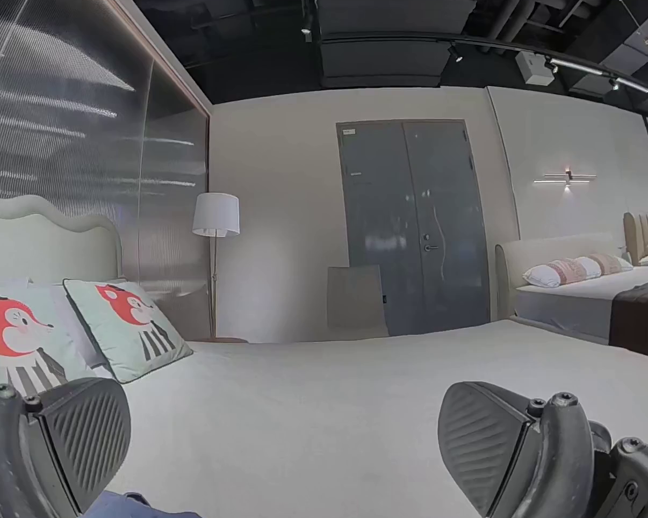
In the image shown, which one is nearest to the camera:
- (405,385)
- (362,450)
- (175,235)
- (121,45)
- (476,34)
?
(362,450)

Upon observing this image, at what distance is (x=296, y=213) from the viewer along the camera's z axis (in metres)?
2.920

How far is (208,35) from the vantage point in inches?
112.92

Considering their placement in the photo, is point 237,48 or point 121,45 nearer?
point 121,45

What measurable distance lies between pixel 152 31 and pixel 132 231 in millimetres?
1577

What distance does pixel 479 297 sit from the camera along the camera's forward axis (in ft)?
9.513

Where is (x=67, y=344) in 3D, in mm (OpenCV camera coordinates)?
(-616, 224, 547)

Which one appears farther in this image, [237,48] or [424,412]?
[237,48]

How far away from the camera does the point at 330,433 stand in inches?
20.73

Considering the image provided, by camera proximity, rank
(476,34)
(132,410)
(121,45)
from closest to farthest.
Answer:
(132,410) < (121,45) < (476,34)

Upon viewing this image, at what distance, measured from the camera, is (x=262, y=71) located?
3.022 meters

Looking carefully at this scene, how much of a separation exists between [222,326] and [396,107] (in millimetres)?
2901

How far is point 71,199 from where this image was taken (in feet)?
3.553

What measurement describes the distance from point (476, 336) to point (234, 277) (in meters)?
2.266

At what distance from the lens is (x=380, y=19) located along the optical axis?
1970 mm

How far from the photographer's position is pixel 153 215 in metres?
1.896

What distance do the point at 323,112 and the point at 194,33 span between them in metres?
1.928

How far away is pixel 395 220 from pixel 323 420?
100.25 inches

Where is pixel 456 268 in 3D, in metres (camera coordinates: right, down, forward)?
(1.336, 0.106, 2.911)

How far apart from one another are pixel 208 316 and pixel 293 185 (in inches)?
59.54

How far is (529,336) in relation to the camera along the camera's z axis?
3.241ft

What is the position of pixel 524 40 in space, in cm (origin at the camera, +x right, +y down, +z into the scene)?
(283.5, -285.1, 285.5)
